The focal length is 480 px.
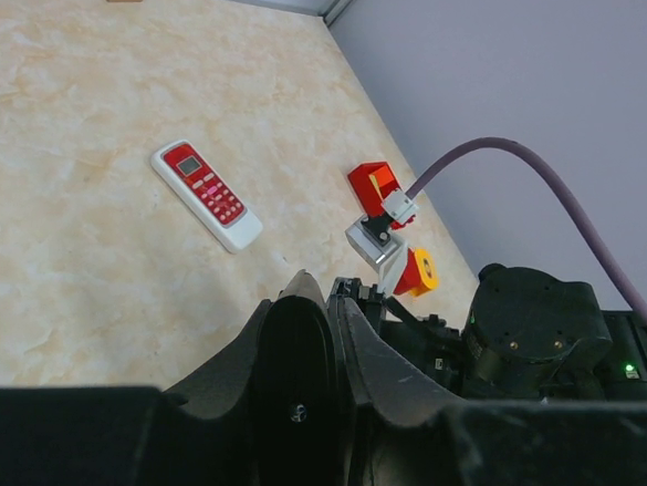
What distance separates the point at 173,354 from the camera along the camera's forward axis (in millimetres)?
414

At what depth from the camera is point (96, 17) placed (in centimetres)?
53.2

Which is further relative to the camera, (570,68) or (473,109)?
(473,109)

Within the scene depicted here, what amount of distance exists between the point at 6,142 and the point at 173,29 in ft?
0.953

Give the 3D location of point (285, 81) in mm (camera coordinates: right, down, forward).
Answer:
(-57, -243, 719)

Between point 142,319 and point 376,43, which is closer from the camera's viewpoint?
point 142,319

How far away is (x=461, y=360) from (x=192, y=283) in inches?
10.43

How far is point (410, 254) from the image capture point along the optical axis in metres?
0.660

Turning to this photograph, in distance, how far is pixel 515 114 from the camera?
2.538 feet

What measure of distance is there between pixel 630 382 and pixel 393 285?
0.544ft

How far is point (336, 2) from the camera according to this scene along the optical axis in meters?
0.913

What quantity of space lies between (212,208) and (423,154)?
20.04 inches

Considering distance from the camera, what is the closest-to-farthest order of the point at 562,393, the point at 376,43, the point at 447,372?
the point at 562,393 → the point at 447,372 → the point at 376,43

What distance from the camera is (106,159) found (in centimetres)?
45.8

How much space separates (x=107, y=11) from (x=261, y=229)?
1.020 feet

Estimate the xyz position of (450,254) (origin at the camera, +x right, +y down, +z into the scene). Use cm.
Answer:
(21.0, 1.8, 79.7)

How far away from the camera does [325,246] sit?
23.95 inches

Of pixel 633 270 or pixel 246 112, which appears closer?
pixel 246 112

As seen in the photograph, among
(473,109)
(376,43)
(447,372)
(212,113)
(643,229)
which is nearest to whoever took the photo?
(447,372)

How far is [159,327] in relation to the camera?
0.417 meters

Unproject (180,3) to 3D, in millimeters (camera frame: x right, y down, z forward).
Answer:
(-194, -323, 640)

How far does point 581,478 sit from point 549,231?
0.827 meters

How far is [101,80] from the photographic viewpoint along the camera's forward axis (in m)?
0.496
